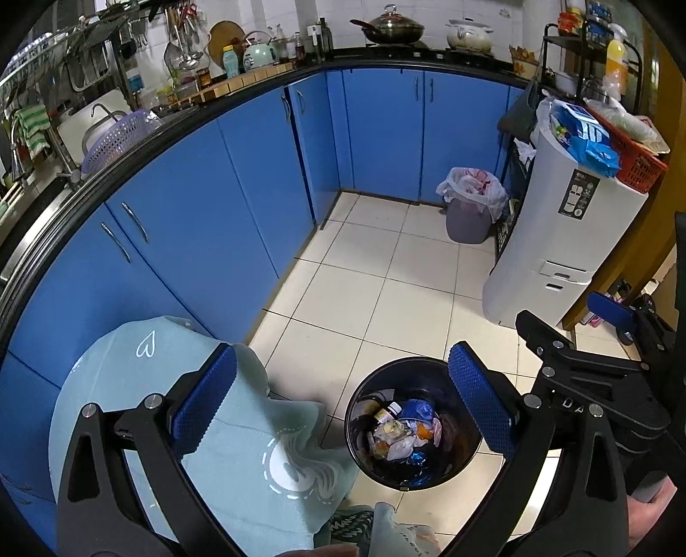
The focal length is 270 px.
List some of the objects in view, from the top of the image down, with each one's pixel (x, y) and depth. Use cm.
gray trash can: [467, 222]; 109.6 cm
black trash bin: [428, 378]; 48.5 cm
blue plastic package: [419, 409]; 50.9 cm
blue plastic package: [419, 458]; 47.8 cm

